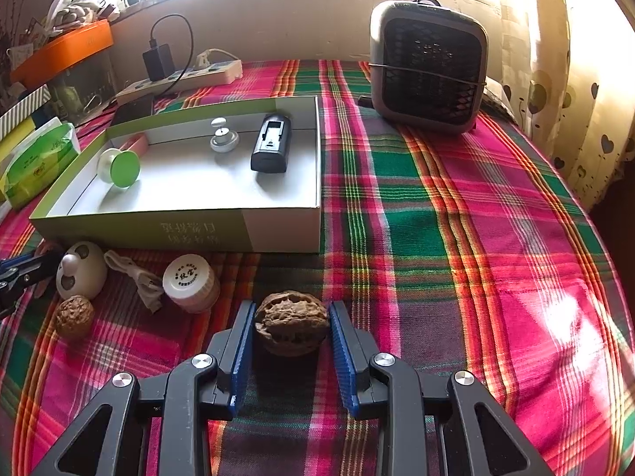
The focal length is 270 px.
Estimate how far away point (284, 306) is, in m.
0.11
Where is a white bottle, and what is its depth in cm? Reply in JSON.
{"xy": [191, 283], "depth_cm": 12.5}
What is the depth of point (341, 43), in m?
0.44
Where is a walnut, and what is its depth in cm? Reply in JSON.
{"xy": [292, 322], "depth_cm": 10.4}
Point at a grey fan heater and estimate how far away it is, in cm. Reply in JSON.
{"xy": [428, 66], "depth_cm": 18.5}
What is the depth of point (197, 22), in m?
0.41
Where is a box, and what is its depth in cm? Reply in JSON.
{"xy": [204, 228], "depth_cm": 14.1}
